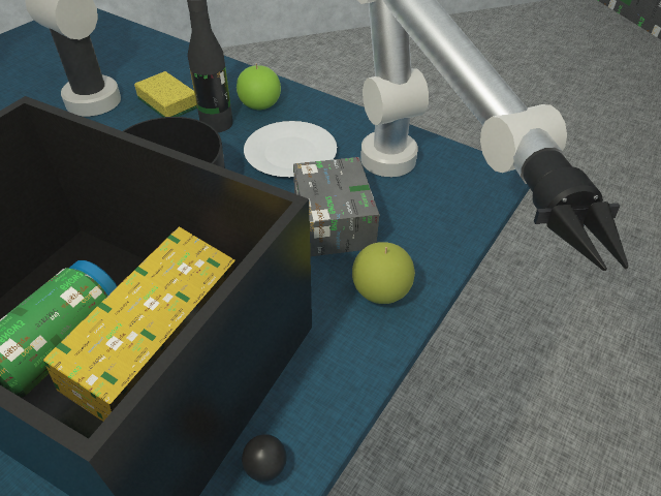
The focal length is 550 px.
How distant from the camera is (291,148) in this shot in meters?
0.968

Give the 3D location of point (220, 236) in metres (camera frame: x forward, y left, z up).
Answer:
(0.650, 0.130, 0.014)

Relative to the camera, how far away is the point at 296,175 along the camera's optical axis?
81.3cm

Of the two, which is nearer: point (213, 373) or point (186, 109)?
point (213, 373)

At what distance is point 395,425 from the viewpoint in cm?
157.5

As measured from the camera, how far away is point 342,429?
61.5 cm

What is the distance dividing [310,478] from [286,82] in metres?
0.806

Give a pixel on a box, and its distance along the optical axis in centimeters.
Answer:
(338,205), 76.8 centimeters

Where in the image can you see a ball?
(263, 458)

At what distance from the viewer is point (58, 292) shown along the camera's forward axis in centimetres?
57.3

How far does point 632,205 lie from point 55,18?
2.158 meters

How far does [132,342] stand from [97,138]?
0.871ft

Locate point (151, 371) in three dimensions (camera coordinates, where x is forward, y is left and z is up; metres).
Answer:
(0.414, 0.135, -0.093)

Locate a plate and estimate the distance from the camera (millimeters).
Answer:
(288, 147), 970 millimeters

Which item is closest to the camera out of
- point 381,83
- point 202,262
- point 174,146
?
point 202,262

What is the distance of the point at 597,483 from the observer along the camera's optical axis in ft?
4.819

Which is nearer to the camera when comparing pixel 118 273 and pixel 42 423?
pixel 42 423

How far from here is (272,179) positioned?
91.5 centimetres

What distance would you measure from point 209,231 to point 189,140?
29.8cm

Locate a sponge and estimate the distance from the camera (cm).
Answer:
(166, 95), 102.8 cm

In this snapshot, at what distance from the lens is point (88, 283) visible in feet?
1.935
